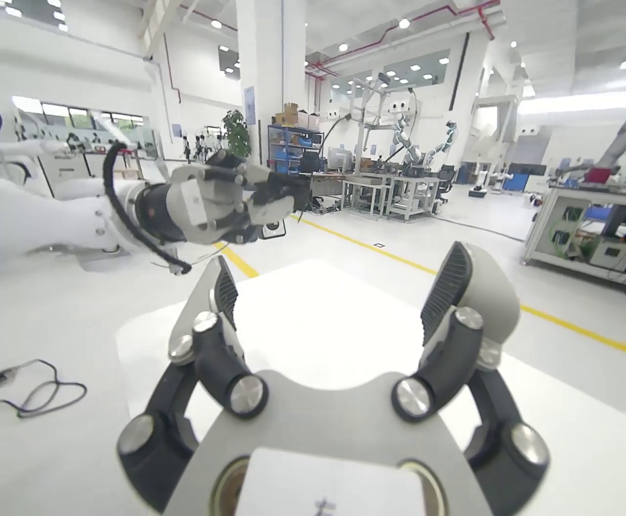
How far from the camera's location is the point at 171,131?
635.3 cm

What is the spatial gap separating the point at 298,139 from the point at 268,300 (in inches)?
185.93

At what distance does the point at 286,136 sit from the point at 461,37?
4.85 m

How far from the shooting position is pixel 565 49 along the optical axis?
4358 millimetres

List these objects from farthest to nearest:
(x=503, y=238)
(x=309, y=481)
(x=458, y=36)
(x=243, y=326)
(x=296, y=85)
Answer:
(x=458, y=36) → (x=296, y=85) → (x=503, y=238) → (x=243, y=326) → (x=309, y=481)

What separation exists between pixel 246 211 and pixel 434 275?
7.941ft

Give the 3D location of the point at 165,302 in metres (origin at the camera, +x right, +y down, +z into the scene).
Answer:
(-1.194, 0.436, 1.555)

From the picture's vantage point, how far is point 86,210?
21.1 centimetres

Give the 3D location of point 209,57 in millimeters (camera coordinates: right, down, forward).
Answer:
(-3458, -5200, 6153)

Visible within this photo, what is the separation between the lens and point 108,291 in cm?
161.6

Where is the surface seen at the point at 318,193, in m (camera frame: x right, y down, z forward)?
(-0.280, -0.965, 4.433)

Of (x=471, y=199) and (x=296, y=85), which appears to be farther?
(x=471, y=199)

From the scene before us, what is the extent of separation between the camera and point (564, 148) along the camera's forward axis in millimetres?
4944

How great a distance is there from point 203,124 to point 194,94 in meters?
0.77

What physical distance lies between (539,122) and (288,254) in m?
7.19

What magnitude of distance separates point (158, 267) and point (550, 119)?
840.3cm

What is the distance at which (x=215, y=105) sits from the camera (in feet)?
21.53

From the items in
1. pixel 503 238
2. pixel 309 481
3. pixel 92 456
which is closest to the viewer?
pixel 309 481

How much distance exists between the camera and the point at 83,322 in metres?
1.33

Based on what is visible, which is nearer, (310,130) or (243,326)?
(243,326)

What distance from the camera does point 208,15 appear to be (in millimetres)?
5661

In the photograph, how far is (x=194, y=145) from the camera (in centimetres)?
648.2

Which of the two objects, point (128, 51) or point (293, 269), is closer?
point (293, 269)
